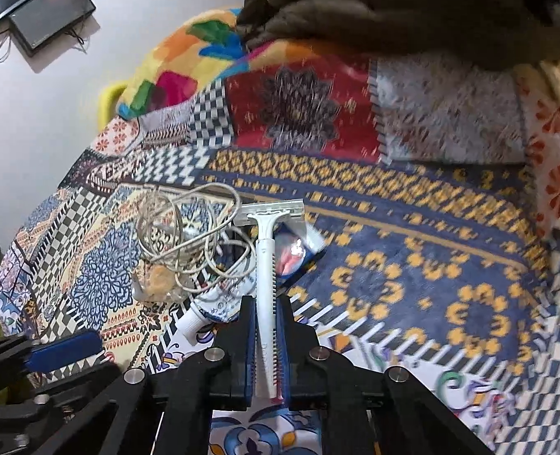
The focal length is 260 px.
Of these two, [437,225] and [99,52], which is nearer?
[437,225]

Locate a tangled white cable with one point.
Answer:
(180, 232)

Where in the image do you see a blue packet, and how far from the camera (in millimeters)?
(292, 257), 148 millimeters

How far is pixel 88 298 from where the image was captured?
20.2cm

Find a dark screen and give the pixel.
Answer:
[49, 13]

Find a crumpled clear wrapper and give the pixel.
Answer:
(161, 286)

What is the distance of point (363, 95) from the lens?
224 millimetres

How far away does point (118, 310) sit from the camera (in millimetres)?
181

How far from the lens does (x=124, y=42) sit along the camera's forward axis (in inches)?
35.30

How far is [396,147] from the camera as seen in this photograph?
0.224 m

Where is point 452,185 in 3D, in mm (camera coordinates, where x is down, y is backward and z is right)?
(-31, -151, 123)

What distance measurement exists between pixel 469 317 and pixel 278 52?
0.315 m

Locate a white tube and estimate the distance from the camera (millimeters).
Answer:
(201, 315), 154 millimeters

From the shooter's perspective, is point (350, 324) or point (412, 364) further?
point (350, 324)

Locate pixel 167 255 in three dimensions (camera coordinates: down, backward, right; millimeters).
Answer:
(22, -190, -90)

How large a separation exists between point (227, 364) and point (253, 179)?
0.544 feet

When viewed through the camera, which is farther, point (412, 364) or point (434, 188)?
point (434, 188)

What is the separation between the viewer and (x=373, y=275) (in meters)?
0.137

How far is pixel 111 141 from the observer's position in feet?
1.796

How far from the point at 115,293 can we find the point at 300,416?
0.618 ft

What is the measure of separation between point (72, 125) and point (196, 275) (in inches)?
48.73

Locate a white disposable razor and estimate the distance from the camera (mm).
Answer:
(265, 257), 119 mm

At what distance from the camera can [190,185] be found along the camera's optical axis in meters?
0.241
